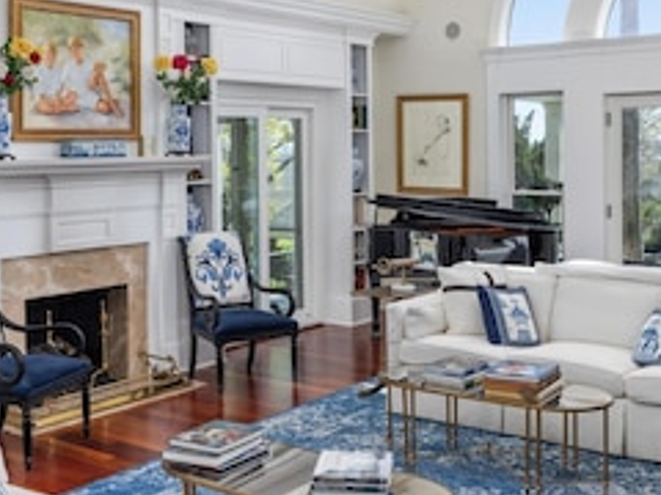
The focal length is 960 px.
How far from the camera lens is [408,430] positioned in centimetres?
494

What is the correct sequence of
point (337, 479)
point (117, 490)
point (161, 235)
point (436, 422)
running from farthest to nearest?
point (161, 235) → point (436, 422) → point (117, 490) → point (337, 479)

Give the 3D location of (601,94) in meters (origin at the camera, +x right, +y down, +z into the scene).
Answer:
(2.23, -1.27, 7.92)

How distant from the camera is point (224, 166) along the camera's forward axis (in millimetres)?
7593

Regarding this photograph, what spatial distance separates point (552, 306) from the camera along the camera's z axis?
588 centimetres

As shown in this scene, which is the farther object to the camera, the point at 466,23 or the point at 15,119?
the point at 466,23

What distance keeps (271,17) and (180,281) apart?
2.23m

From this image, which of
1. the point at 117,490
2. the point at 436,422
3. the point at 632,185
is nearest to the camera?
the point at 117,490

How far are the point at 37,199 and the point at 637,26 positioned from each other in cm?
500

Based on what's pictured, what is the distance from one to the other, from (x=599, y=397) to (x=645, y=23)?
14.2 ft

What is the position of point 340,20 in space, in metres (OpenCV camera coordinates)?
(0.08, -1.95, 8.05)

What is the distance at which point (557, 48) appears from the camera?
8047 mm

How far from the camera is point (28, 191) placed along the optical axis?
19.0 ft

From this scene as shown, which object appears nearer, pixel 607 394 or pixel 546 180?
pixel 607 394

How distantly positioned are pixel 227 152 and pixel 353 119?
1.50m

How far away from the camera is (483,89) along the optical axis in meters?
8.52

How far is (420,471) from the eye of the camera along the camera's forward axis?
4.83 meters

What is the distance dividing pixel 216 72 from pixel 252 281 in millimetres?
1522

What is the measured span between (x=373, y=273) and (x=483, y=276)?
210 cm

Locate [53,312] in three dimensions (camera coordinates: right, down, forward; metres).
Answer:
(-1.79, 0.41, 6.19)

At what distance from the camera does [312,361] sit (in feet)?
23.3

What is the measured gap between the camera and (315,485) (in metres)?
3.30
